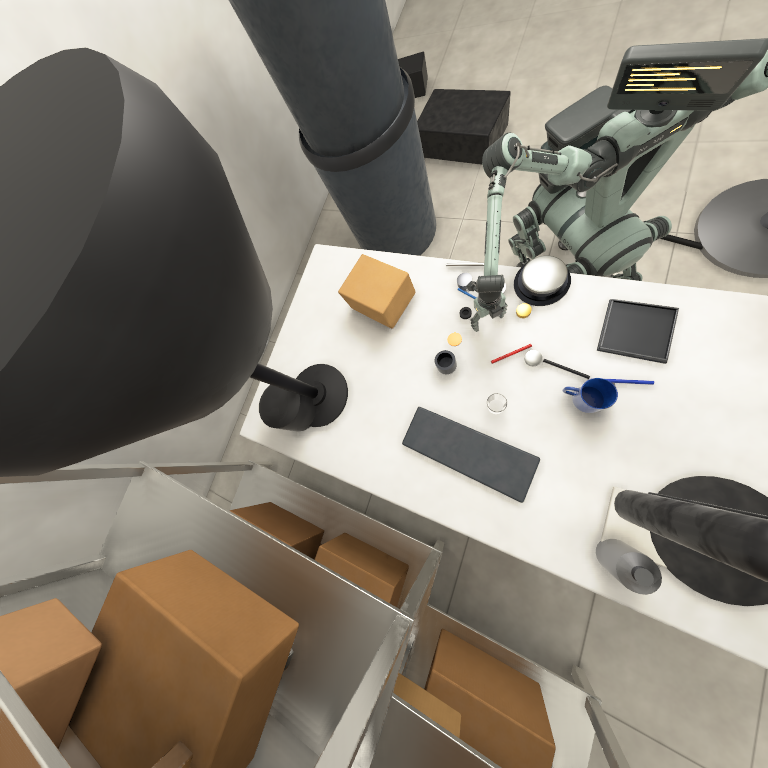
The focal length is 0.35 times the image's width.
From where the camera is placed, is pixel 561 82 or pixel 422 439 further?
pixel 561 82

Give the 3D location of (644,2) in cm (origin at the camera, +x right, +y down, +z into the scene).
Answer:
(178.4, -261.3, 205.1)

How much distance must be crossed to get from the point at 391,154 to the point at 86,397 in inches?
67.08

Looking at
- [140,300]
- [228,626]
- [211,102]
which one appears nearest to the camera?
[140,300]

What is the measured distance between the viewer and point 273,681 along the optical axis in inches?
29.97

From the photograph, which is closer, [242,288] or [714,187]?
[242,288]

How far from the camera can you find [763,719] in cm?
117.7

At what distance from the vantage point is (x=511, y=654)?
1304 mm

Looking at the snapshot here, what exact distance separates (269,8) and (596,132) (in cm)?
119.8

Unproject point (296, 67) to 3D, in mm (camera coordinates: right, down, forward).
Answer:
(-319, -1154, 1092)

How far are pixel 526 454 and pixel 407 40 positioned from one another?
3733 millimetres

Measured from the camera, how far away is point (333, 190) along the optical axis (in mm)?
1627

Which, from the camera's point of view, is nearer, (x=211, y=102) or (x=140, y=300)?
(x=140, y=300)

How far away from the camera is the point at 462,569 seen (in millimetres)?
1606

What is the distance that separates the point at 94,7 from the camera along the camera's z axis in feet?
3.71

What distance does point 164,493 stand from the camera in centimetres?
123.6

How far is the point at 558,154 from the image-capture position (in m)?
0.90

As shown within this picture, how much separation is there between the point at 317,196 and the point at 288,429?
2.15 metres

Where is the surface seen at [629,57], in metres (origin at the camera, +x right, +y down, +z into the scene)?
(0.578, -0.769, 0.705)

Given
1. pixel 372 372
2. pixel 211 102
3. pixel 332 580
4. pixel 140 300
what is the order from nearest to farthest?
pixel 140 300, pixel 332 580, pixel 372 372, pixel 211 102

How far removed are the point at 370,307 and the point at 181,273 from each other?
963 mm

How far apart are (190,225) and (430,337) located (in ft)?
3.37

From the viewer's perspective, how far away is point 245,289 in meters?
0.20
